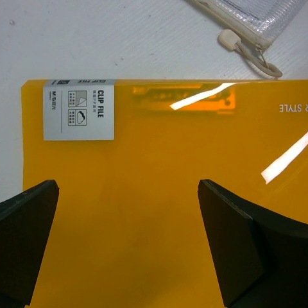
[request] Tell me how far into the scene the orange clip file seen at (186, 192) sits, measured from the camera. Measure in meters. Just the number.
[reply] 0.240
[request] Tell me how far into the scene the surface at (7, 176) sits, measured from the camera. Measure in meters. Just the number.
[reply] 0.247
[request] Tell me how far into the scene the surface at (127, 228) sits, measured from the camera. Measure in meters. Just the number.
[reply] 0.239
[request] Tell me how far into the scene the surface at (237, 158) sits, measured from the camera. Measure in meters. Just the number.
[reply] 0.240
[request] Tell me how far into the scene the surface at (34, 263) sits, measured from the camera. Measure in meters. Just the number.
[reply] 0.113
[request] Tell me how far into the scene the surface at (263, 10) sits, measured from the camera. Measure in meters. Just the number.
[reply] 0.247
